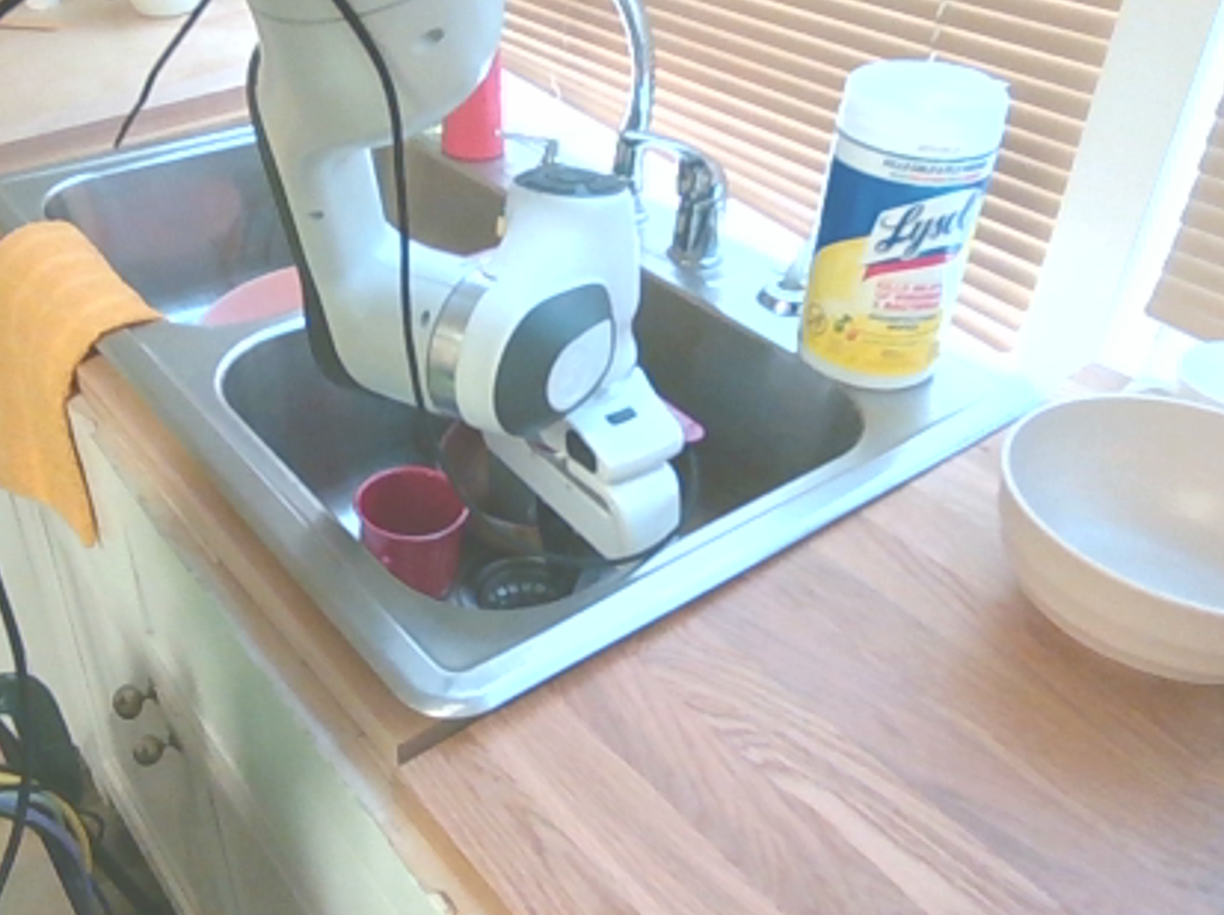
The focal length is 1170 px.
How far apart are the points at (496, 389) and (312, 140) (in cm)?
17.1
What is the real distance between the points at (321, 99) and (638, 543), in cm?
36.9
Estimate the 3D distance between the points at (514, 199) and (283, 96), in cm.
19.6
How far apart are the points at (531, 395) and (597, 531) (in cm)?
17.9
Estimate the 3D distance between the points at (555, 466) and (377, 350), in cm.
19.2
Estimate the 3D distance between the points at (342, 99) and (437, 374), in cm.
19.8
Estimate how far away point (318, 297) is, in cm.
69.0
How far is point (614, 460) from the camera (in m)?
0.730
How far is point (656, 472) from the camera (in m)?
0.754
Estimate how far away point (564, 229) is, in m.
0.676
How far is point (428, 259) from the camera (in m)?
0.695
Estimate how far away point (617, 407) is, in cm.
75.6
